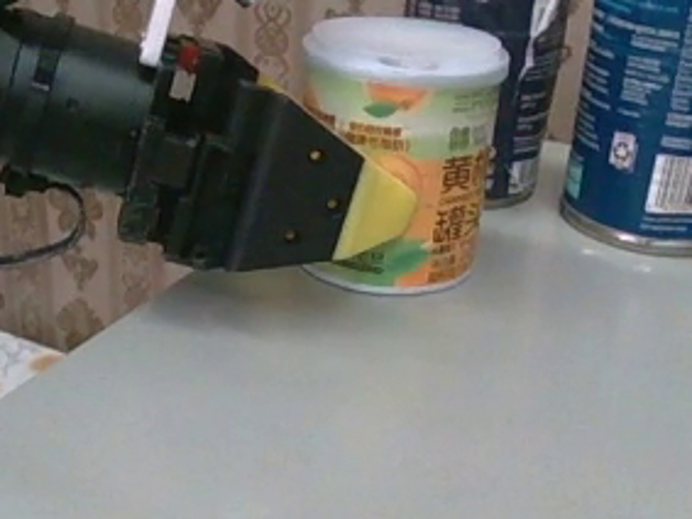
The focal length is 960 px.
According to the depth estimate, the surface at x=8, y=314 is 1.02 m from the camera.
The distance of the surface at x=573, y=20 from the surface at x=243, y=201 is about 0.42 m.
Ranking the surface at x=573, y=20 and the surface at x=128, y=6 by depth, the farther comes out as the surface at x=128, y=6.
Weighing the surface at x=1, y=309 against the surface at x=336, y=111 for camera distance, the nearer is the surface at x=336, y=111.
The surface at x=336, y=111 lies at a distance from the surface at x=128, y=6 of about 0.52 m.
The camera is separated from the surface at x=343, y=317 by 0.34 m.
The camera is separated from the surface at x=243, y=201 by 0.32 m.
